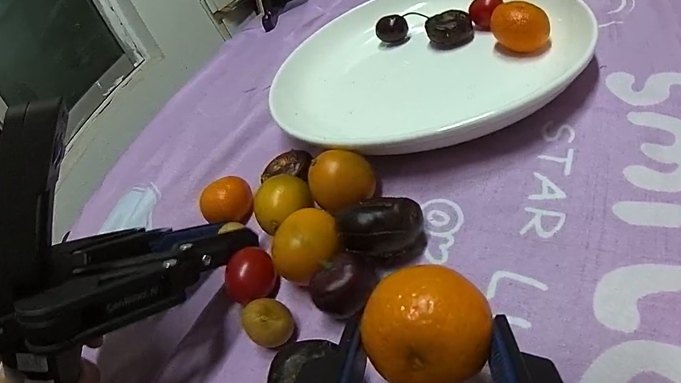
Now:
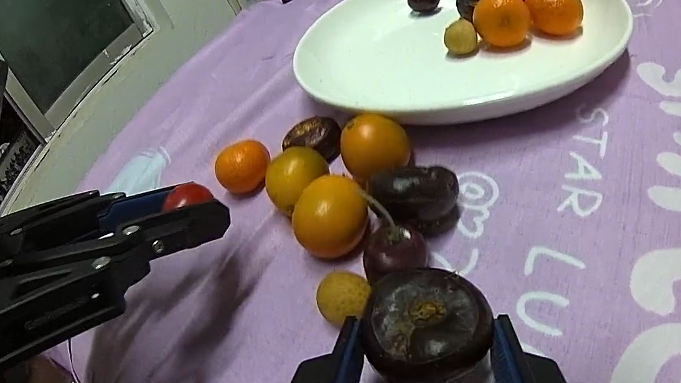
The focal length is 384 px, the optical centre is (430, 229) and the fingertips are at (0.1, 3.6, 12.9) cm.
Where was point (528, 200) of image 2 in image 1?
[492, 225]
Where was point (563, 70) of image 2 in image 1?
[529, 88]
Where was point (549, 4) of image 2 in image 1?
[514, 22]
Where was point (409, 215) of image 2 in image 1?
[374, 248]
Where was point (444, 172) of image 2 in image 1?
[407, 204]
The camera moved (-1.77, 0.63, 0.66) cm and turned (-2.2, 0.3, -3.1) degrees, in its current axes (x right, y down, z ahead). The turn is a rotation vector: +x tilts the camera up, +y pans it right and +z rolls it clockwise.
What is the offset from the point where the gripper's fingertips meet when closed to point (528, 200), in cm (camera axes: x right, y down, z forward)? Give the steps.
Same point in image 1: (492, 225)
Lens distortion: too large to triangulate
Depth by eye ≈ 18.0 cm
Right of the camera = (x − centre x) × depth ÷ focal length = (528 − 430) × 18.0 ÷ 384 = 4.6 cm
Down from the camera = (y − centre y) × depth ÷ focal length = (200 − 229) × 18.0 ÷ 384 = -1.4 cm
From the fingertips = (right, down, depth) − fingertips = (4.6, -1.4, 18.0) − (0.1, 3.6, 12.9) = (4.5, -5.0, 5.1) cm
Between the fingers? no
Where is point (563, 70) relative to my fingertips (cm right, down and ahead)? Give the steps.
Same point in image 1: (529, 88)
Lens distortion: too large to triangulate
Depth by eye ≈ 22.3 cm
Right of the camera ≈ 8.6 cm
Down from the camera ≈ -10.4 cm
From the fingertips = (right, down, depth) − fingertips = (8.6, -10.4, 22.3) − (0.1, 3.6, 12.9) = (8.5, -14.0, 9.4) cm
Between the fingers? no
